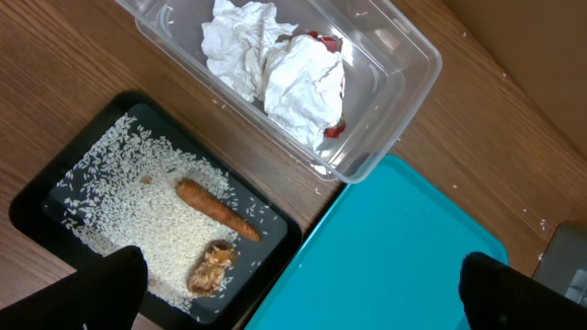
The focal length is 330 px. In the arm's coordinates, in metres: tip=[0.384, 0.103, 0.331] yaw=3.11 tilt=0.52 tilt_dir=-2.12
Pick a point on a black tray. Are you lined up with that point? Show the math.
Black tray: at (40, 203)
Going straight down, the gripper lands at: (232, 172)
Offset right in the picture ≈ -0.210 m
Offset up in the picture ≈ -0.032 m
Picture right, in the arm's axes = (cos(yaw), sin(yaw)) = (cos(3.11), sin(3.11)) = (-1.000, 0.032)
Picture up, in the arm's axes = (-sin(yaw), cos(yaw)) = (-0.032, -1.000)
Move = offset right * picture right + offset up * picture up = -0.210 * (-1.000, 0.032) + (-0.032) * (-0.032, -1.000) = (0.211, 0.025) m
Goal = tip + move = (0.384, 0.103) + (0.211, 0.025) = (0.595, 0.128) m
Distance to move = sqrt(0.211^2 + 0.025^2) = 0.212 m
Lined up (within 0.02 m)? 0.212 >= 0.02, so no
